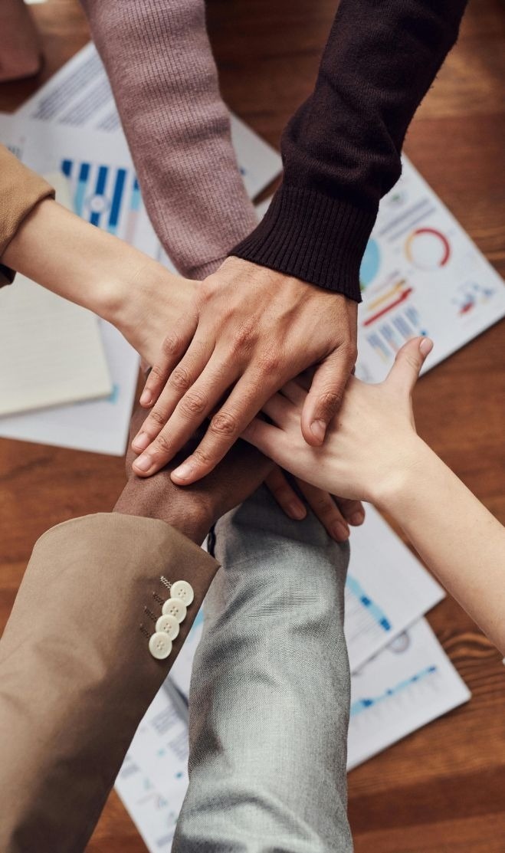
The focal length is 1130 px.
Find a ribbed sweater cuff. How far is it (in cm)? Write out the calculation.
Pixel: (310, 239)
Endpoints: (254, 228), (363, 250)
Size in the image = sqrt((363 - 254)^2 + (250 - 228)^2) = 111 px
True size ≈ 8.0 cm
Depth = focal length * true size / size in the image = 1130 * 8.0 / 111 = 81.4 cm
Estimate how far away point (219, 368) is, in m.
0.806
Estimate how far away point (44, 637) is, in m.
0.665
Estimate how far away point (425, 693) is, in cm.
96.7
